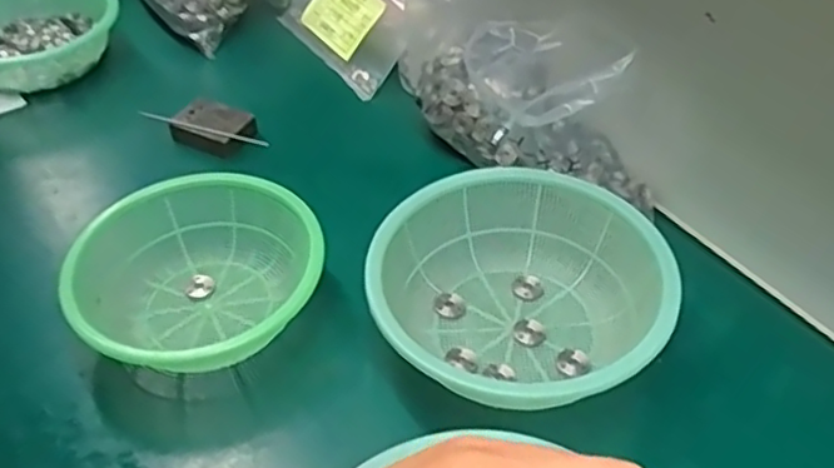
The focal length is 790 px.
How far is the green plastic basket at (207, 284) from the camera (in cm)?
53.1
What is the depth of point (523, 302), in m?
0.474
